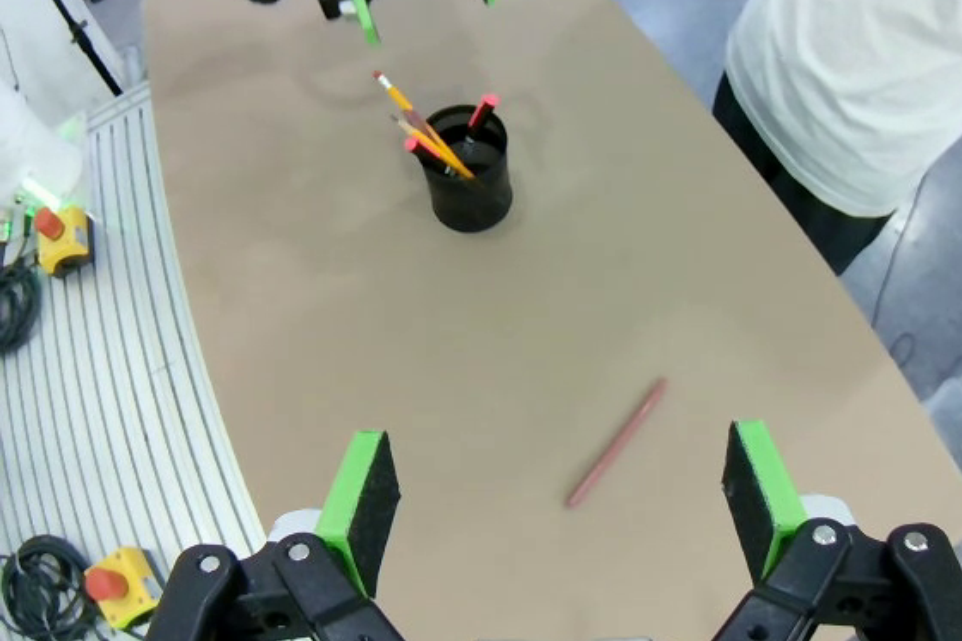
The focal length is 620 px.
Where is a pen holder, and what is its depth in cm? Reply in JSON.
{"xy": [468, 205], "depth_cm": 56.8}
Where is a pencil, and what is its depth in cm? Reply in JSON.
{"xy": [655, 394], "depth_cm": 54.0}
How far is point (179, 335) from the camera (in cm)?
69.5
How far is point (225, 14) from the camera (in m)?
0.75
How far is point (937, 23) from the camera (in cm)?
50.5
